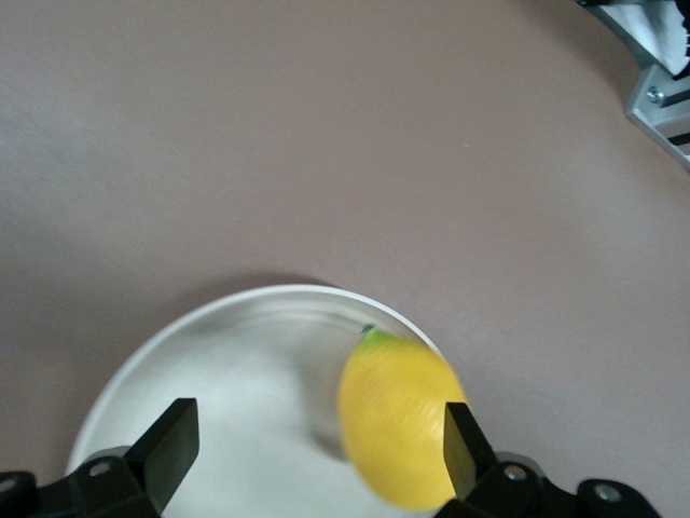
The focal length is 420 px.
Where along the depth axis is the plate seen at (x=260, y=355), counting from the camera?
0.215m from the camera.

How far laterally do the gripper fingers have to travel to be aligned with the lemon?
Something like 0.033m to the right.

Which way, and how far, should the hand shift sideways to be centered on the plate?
Roughly 0.035m to the left for the plate.

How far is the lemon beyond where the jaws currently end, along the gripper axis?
0.033m ahead.

